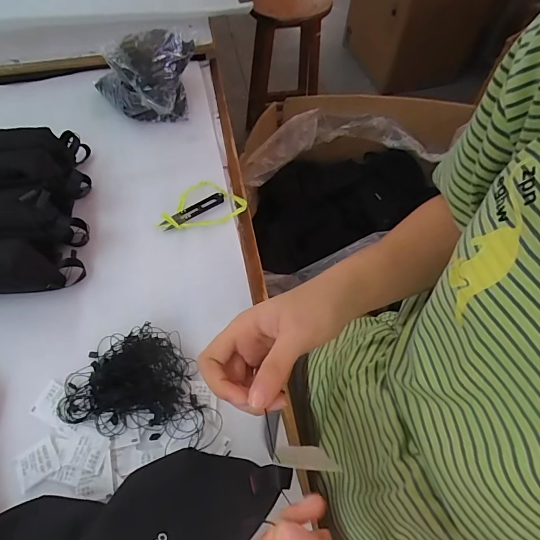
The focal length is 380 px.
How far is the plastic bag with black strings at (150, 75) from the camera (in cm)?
66.9
